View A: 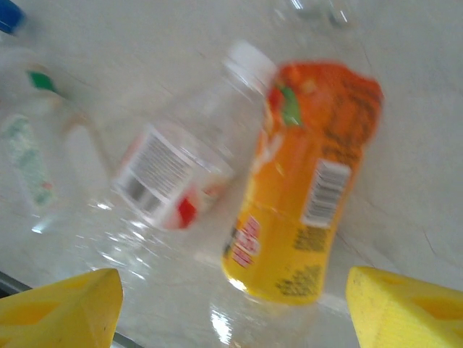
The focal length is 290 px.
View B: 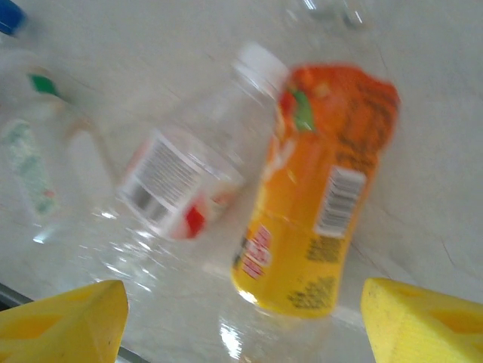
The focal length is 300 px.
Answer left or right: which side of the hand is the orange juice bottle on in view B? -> right
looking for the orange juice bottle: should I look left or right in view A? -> right
